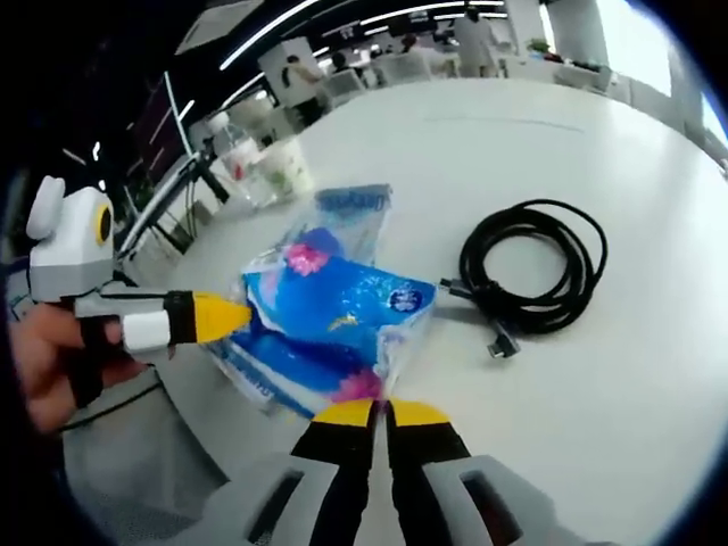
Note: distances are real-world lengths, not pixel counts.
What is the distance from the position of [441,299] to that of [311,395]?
10.6 cm

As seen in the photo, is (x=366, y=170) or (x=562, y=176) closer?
(x=562, y=176)

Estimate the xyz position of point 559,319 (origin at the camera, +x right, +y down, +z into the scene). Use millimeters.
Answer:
(113, 22, 115)

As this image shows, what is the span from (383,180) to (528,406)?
0.268 m

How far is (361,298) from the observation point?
15.5cm

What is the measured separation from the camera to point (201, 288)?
11.13 inches

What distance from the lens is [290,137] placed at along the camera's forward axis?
0.284 metres

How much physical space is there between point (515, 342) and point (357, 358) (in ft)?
0.295

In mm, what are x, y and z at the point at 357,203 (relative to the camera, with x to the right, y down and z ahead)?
(-17, -77, 221)

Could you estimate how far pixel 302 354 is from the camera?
0.146 metres

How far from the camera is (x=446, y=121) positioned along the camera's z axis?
1.131 feet

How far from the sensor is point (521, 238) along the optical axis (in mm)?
162

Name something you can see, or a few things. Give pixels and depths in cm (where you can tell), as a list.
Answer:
- coiled black cable (535, 267)
- large white-and-blue tissue pack (347, 211): 22.7 cm
- clear water bottle (233, 149)
- paper cup (283, 167): 27.6 cm
- smaller bright blue packet (342, 300): 15.5 cm

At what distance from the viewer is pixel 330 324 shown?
0.485 ft

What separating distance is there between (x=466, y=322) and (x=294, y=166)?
0.284 metres

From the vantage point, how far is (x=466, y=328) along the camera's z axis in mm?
140

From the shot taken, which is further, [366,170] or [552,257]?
[366,170]

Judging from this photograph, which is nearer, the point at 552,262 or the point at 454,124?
the point at 552,262
